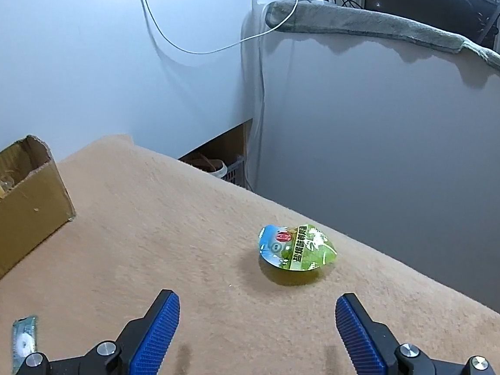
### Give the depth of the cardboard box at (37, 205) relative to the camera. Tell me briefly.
It's 18.1 centimeters away.

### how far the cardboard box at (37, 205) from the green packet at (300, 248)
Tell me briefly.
Approximately 22.6 centimeters.

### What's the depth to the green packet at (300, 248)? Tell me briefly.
Maybe 17.3 centimeters.

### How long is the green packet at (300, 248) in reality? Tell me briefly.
around 5.1 centimeters

